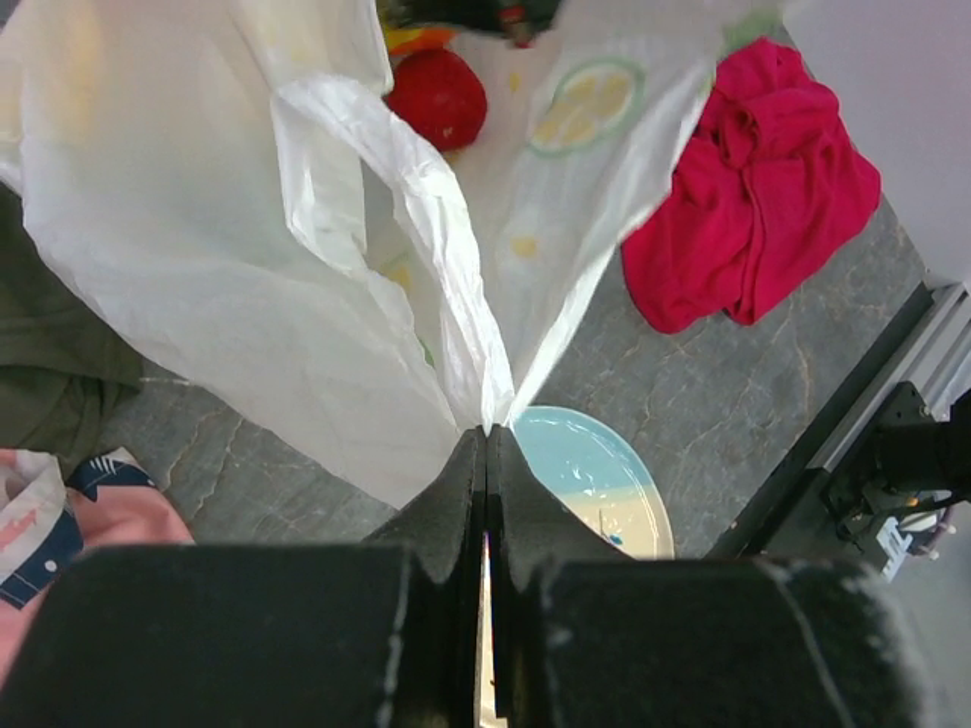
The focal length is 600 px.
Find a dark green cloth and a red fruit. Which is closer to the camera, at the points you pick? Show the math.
Dark green cloth: at (69, 367), depth ≈ 26.9 cm
Red fruit: at (440, 97), depth ≈ 38.6 cm
Depths: 26.9 < 38.6
Closer to the camera: dark green cloth
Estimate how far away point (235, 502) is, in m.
0.330
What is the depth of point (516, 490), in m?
0.102
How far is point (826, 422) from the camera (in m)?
0.570
